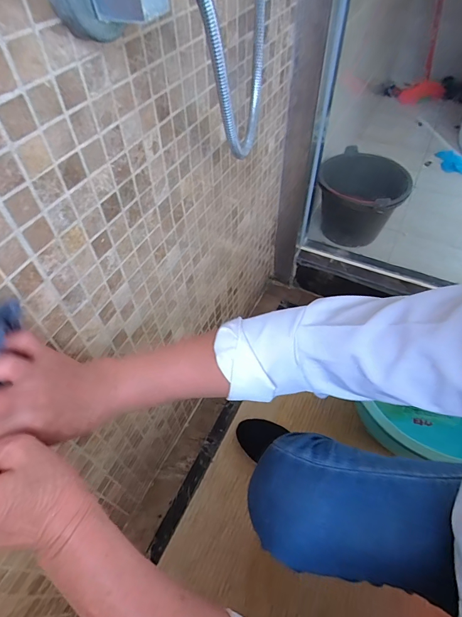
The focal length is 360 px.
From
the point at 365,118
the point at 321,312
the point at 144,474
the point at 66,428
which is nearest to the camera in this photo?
the point at 66,428

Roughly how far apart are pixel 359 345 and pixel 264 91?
505 mm

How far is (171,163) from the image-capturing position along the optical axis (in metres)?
0.443

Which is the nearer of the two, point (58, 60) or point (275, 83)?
point (58, 60)

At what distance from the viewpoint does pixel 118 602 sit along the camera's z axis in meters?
0.244

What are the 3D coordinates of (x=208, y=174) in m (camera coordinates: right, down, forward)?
(-0.033, -0.201, 0.542)

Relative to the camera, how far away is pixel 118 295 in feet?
1.436

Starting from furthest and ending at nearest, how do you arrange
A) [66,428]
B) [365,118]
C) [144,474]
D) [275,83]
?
[365,118] → [144,474] → [275,83] → [66,428]

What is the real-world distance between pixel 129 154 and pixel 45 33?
0.413ft

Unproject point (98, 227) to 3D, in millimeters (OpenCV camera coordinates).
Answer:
(-134, -82, 366)

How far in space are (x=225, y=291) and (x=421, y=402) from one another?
53.8cm

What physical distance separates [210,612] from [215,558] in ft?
1.550

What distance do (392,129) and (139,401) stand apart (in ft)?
5.650

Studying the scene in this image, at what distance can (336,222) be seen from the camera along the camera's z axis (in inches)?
46.14

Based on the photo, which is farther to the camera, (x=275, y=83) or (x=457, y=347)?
(x=275, y=83)

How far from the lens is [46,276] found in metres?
0.328

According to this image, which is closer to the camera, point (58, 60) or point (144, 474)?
point (58, 60)

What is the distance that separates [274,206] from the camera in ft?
2.987

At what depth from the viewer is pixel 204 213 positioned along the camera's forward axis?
573 mm

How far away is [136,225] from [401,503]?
393mm

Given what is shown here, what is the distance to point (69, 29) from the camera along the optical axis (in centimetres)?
26.3

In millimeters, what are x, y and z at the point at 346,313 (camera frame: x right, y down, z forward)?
(107, 4, 337)

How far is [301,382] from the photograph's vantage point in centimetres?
37.1
